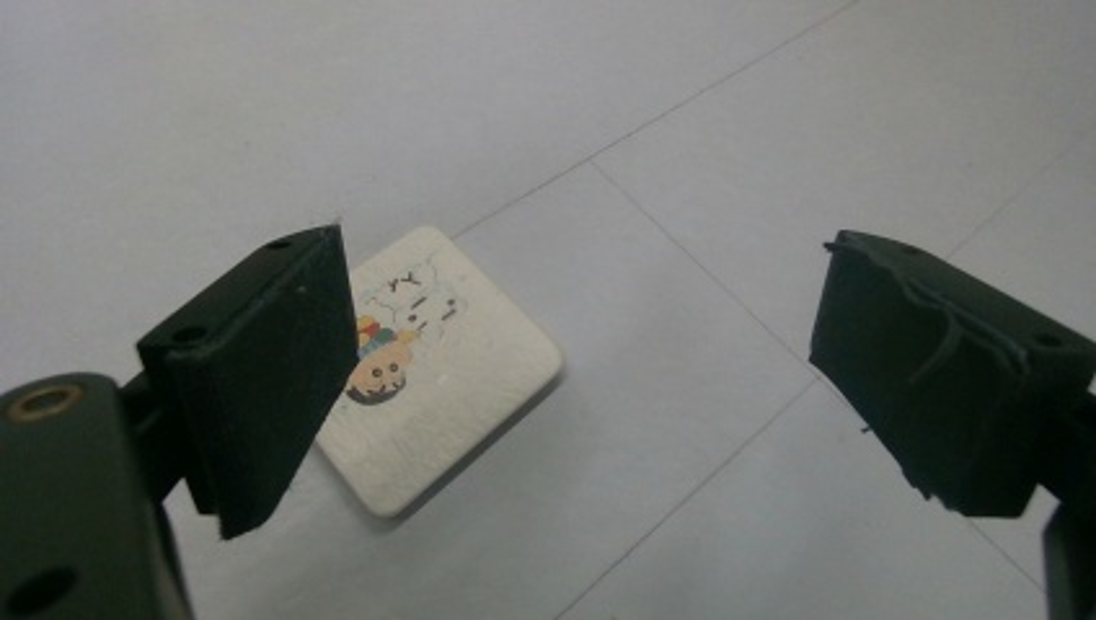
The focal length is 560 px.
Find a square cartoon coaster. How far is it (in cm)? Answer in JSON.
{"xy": [458, 357], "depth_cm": 13.7}
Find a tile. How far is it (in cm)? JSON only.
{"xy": [805, 538], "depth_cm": 12.5}
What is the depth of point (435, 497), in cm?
12.5
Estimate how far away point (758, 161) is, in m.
0.178
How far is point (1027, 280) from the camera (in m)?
0.161
